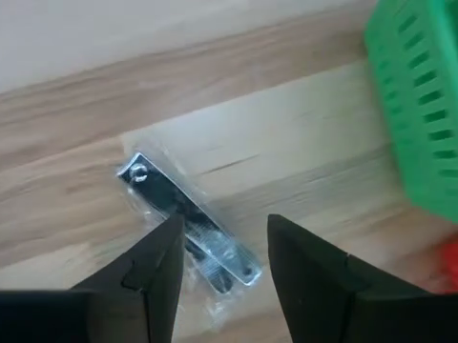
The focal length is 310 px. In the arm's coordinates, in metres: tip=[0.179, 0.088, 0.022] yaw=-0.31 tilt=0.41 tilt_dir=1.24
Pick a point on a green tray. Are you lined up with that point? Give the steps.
Green tray: pixel (426, 33)
Where the gripper would land: (222, 218)
Error right in the image ~ 0.068 m
Error up in the image ~ 0.068 m
Image right, in the arm's axes = (cos(yaw), sin(yaw)) = (cos(-0.31), sin(-0.31)) = (0.952, -0.305)
Image up, in the arm's axes = (-sin(yaw), cos(yaw)) = (0.305, 0.952)
Move = error right * image right + error up * image up = 0.068 * (0.952, -0.305) + 0.068 * (0.305, 0.952) = (0.085, 0.044) m
Goal = tip + move = (0.179, 0.088) + (0.085, 0.044) = (0.264, 0.132) m
Distance to move = sqrt(0.085**2 + 0.044**2) = 0.096 m
Lined up (within 0.02 m)? 0.096 >= 0.02, so no
